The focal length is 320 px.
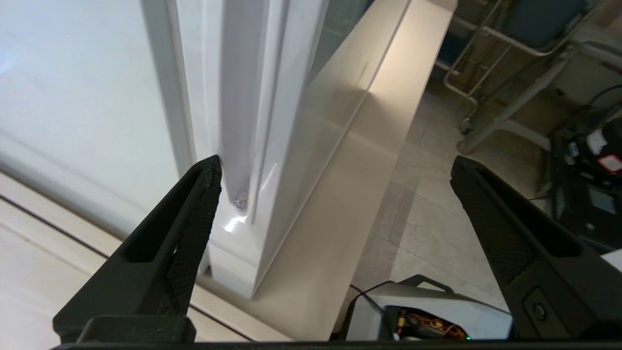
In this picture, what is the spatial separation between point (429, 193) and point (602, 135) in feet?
3.58

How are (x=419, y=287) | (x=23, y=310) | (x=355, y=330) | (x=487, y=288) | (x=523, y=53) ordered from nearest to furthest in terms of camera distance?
1. (x=23, y=310)
2. (x=355, y=330)
3. (x=419, y=287)
4. (x=487, y=288)
5. (x=523, y=53)

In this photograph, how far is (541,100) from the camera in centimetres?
170.0

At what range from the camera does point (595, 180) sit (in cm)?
60.1

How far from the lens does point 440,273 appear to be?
1433mm

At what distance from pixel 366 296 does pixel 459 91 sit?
1490mm

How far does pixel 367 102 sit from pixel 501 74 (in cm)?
170.5

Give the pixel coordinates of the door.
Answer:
(335, 127)

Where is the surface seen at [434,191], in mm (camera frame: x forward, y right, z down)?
(1686, 651, 65)

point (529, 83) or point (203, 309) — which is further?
point (529, 83)

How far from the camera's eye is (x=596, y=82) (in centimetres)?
151.2

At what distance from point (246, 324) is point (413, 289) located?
0.99 meters

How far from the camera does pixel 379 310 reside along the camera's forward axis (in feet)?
3.35

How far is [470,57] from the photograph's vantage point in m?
1.85

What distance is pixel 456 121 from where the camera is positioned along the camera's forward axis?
2.06m

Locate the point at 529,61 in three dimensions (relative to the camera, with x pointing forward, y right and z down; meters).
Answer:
(1.688, 1.168, -0.635)

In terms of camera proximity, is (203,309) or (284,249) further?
(284,249)

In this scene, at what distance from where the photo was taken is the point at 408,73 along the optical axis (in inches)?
23.69
